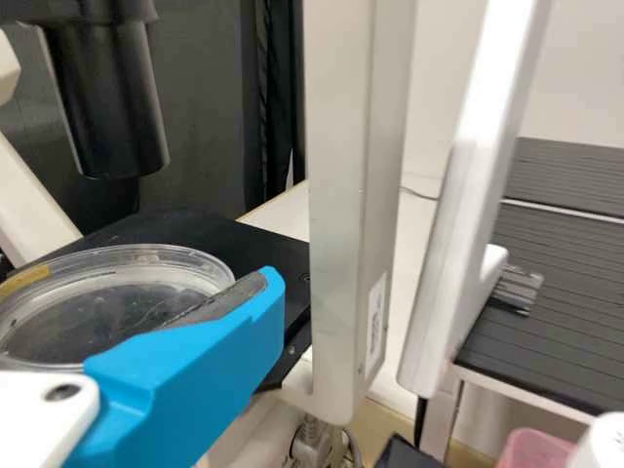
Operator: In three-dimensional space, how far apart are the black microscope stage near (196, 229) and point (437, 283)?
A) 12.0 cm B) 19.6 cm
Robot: B
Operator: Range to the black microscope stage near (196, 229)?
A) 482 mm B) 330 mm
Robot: B
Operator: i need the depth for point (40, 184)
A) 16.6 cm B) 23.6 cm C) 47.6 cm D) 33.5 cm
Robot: D
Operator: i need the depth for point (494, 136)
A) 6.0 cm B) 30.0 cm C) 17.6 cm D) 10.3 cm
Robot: C
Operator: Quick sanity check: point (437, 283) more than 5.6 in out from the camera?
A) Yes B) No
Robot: A
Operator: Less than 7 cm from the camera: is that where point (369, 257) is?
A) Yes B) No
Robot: B
